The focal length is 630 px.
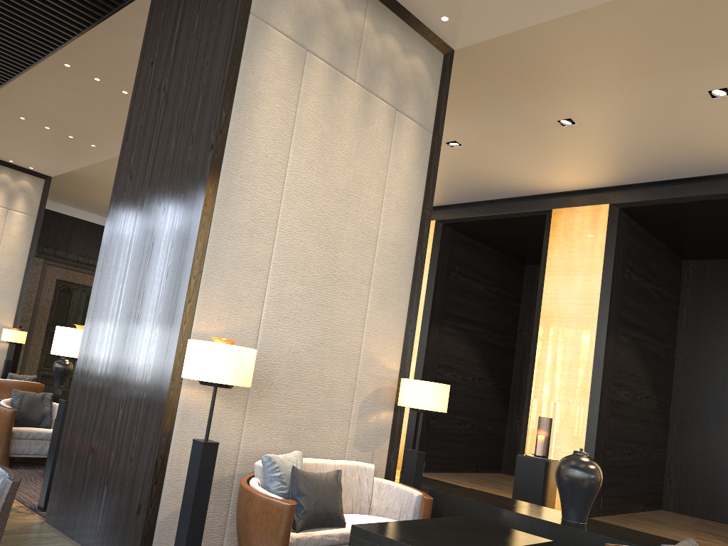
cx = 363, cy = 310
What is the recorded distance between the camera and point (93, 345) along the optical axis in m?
4.27

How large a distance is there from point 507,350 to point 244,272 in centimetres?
906

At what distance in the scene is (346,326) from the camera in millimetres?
4579

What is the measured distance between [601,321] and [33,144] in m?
8.86

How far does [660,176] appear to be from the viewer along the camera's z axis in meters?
7.98

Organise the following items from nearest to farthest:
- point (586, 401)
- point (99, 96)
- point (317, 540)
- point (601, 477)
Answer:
point (317, 540), point (601, 477), point (99, 96), point (586, 401)

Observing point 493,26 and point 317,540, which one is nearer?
point 317,540

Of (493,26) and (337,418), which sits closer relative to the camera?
(337,418)

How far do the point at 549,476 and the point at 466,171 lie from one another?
167 inches

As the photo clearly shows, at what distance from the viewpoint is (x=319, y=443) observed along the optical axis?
4408 mm

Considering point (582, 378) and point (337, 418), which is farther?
point (582, 378)

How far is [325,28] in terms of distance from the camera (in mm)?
4367

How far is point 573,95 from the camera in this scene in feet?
20.7

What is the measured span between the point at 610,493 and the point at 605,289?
2765 mm

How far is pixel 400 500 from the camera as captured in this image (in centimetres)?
436

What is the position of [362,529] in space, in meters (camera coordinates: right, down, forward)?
(-0.01, 1.07, 3.09)

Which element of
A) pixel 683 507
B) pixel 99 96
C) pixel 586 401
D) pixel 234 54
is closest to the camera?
pixel 234 54

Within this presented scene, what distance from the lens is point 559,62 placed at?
18.9 feet

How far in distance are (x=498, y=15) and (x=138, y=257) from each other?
3263 mm

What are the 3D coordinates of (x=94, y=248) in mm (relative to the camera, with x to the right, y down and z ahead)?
(-6499, -1489, 15161)

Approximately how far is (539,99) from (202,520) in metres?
5.28

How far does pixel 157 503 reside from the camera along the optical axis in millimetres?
3518

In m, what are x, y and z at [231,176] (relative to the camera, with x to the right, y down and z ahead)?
(-0.81, -0.81, 3.83)
